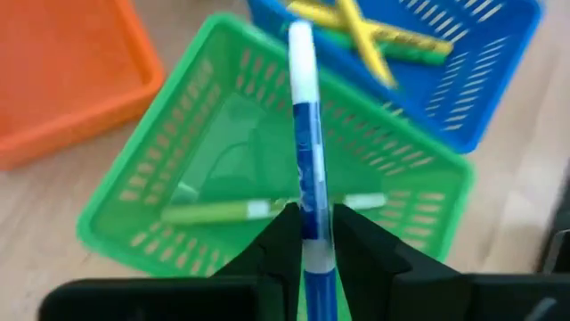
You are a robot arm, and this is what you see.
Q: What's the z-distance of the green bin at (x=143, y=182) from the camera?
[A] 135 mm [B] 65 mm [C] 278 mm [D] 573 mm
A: [A] 135 mm
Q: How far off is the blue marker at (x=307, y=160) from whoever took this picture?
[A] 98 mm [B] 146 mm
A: [A] 98 mm
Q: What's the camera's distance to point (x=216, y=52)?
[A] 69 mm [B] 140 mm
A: [B] 140 mm
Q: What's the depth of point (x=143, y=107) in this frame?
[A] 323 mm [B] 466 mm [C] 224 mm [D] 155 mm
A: [D] 155 mm
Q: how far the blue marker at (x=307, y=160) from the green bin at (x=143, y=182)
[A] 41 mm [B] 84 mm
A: [B] 84 mm
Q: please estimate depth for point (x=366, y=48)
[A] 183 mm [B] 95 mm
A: [A] 183 mm
